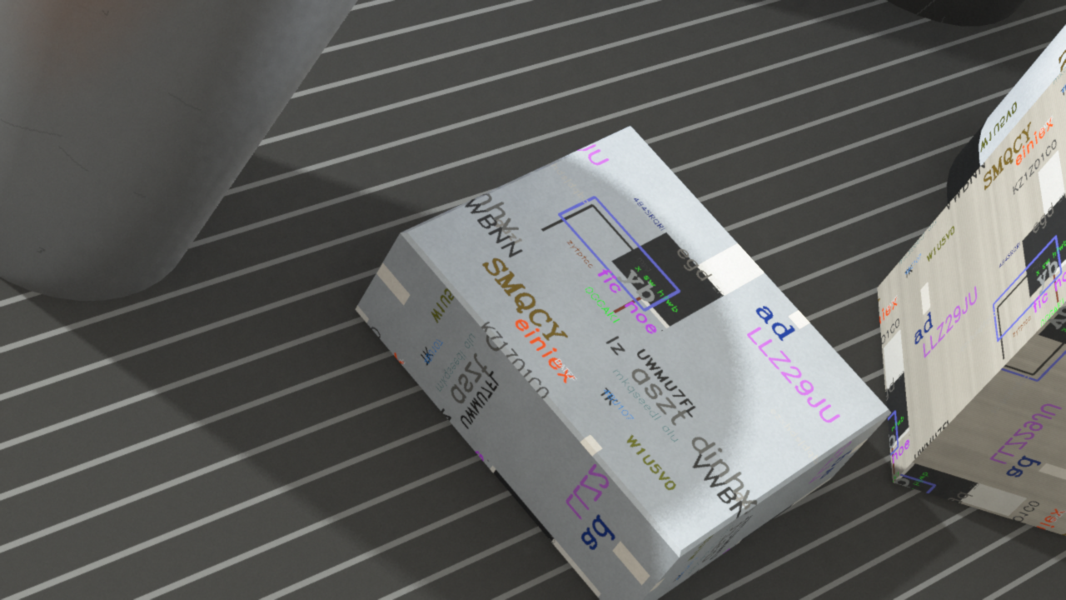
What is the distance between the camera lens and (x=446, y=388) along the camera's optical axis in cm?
44.6

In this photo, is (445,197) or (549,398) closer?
(549,398)

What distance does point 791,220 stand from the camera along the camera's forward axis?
53.0cm

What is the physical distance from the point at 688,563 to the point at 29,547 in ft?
0.41

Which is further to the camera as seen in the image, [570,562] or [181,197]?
[570,562]

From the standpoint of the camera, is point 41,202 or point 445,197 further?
point 445,197

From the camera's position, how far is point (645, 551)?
1.391 ft

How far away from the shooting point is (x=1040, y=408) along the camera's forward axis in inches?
18.47

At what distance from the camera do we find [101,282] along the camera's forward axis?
0.43 metres

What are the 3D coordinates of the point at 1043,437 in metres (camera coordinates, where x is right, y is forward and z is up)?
(0.107, 0.476, -0.029)

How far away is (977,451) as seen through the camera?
0.48m

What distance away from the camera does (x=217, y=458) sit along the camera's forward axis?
42.2 cm

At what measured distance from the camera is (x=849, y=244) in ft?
1.75

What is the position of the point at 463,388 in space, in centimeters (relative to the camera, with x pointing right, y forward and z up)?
(-1.4, 44.3, -1.7)

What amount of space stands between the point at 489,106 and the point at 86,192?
0.13 m

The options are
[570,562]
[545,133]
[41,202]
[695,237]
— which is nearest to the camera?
[41,202]

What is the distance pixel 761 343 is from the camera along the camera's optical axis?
46.1 centimetres

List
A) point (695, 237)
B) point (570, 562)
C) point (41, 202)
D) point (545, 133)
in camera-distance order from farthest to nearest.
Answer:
point (545, 133) → point (695, 237) → point (570, 562) → point (41, 202)

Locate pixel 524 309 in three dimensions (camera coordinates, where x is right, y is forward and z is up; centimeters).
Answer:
(-0.2, 43.9, -0.2)

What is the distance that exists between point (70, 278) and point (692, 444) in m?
0.12

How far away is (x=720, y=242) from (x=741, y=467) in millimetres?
58

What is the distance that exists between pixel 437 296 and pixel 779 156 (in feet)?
0.44

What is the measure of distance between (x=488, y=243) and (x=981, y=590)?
13.2cm
